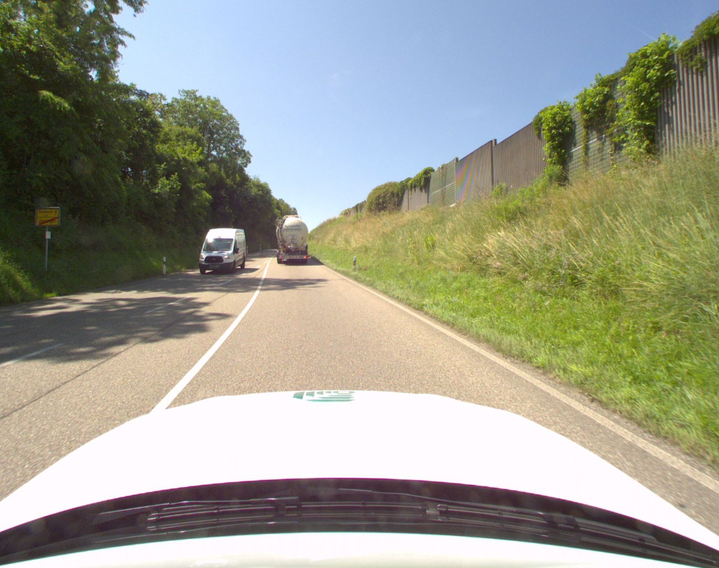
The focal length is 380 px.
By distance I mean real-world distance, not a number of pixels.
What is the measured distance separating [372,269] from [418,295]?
8851 millimetres

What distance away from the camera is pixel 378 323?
25.5ft

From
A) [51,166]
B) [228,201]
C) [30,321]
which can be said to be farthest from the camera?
[228,201]

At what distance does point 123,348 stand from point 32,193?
1396 cm

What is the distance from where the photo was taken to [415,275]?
15.8 metres

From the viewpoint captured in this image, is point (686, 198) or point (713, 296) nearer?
point (713, 296)

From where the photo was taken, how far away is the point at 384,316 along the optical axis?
27.8ft

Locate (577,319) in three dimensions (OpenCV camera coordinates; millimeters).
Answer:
(3553, 549, 6853)

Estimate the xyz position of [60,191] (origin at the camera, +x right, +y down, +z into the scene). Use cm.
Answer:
(-1401, -424, 1614)

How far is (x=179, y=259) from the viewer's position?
26.1 m

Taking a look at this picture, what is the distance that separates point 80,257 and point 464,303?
16.4 meters

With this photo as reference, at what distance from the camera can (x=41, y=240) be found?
45.7 feet

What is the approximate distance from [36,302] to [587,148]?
20.1 meters

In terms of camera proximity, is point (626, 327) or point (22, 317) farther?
point (22, 317)

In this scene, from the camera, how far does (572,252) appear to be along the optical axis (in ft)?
27.7

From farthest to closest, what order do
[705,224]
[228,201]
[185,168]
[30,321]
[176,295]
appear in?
[228,201] > [185,168] > [176,295] > [30,321] > [705,224]

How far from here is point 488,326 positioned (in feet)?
22.4

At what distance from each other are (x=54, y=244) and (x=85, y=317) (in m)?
8.56

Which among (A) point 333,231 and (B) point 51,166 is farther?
(A) point 333,231

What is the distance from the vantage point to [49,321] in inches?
329

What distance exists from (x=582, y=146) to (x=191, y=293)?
626 inches

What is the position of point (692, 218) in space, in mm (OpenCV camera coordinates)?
(5734, -1175, 7258)

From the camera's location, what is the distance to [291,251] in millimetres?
29285
